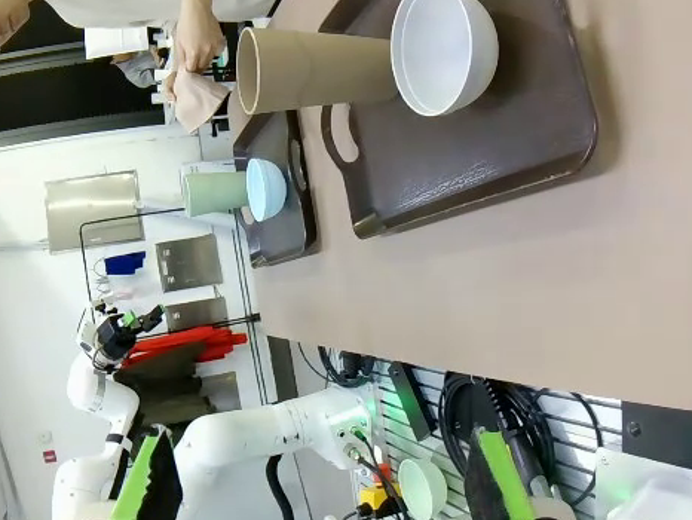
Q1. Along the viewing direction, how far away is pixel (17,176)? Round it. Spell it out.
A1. three hundred eighty-five centimetres

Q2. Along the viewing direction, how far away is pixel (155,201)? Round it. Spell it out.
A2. four hundred twenty-four centimetres

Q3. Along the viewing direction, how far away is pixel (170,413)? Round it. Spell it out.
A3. three hundred ninety-five centimetres

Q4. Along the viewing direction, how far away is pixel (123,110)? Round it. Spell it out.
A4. four hundred sixteen centimetres

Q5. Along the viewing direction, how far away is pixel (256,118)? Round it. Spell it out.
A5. ninety-nine centimetres

